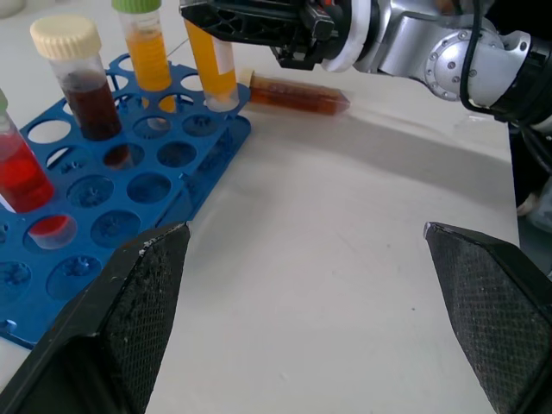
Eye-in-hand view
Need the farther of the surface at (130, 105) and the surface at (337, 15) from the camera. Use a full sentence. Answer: Between the surface at (130, 105) and the surface at (337, 15), the more distant from the lens is the surface at (130, 105).
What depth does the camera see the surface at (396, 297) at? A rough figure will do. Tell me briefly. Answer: The depth at the surface at (396, 297) is 236 millimetres.
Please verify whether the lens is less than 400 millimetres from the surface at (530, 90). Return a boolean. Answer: True
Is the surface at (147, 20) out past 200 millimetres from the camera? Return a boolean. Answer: True
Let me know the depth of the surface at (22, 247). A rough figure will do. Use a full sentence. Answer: From the look of it, the surface at (22, 247) is 194 millimetres from the camera.
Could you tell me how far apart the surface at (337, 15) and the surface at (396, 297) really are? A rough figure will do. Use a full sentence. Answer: The direct distance between the surface at (337, 15) and the surface at (396, 297) works out to 196 millimetres.
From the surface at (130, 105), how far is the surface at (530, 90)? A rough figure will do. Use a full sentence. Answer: The distance of the surface at (130, 105) from the surface at (530, 90) is about 305 millimetres.
